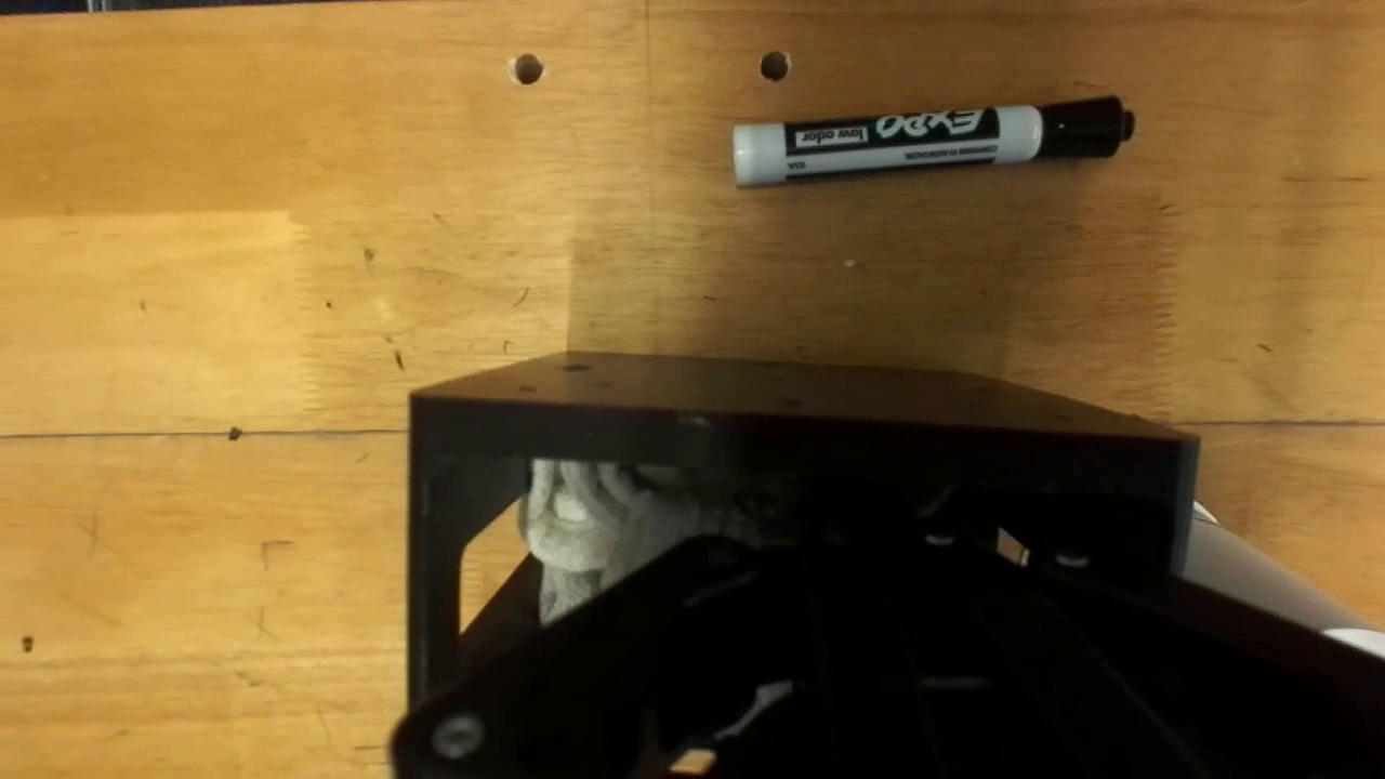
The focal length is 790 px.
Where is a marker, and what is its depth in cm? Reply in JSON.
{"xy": [1007, 133], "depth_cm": 23.3}
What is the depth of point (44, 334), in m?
0.28
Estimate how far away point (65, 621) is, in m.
0.29
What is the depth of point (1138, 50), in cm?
24.5
